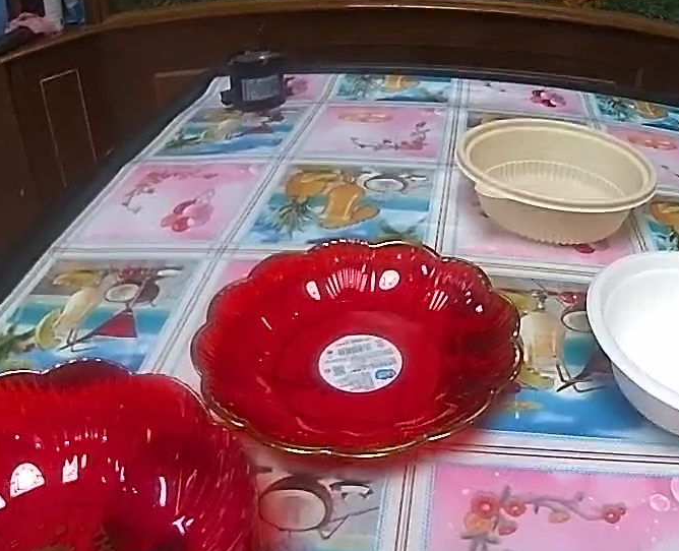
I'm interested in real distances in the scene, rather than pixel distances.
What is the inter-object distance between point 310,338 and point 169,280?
0.394 feet

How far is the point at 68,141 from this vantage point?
1.51 m

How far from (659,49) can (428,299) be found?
1.21 metres

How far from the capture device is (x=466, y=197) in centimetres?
47.3

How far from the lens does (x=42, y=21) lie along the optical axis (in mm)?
1388

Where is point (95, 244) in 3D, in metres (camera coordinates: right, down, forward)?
(-0.187, -0.028, 0.455)

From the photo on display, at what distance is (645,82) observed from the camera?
1.27 metres

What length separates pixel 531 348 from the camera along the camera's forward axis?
32.9 centimetres

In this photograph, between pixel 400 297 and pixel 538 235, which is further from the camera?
pixel 538 235

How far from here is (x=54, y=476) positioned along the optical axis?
26.2cm

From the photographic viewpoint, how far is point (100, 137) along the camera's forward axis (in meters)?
1.55

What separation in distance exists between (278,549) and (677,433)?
191 millimetres

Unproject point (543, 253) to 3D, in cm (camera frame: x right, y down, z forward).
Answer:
(13.5, -1.7, 40.4)

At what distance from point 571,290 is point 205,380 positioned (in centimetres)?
22.5

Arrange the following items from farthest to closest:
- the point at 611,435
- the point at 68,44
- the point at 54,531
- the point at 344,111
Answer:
the point at 68,44 > the point at 344,111 > the point at 611,435 > the point at 54,531

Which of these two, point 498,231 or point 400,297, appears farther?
point 498,231

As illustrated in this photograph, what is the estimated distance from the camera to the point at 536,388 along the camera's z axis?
0.30m

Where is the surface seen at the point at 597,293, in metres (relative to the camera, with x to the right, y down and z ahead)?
(0.126, 0.007, 0.292)

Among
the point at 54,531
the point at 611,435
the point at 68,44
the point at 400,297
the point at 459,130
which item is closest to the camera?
the point at 54,531

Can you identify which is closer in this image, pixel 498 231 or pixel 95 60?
pixel 498 231

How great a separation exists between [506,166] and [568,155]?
2.07 inches

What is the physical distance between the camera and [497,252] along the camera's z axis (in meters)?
0.41

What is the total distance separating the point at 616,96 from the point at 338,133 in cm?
34.9
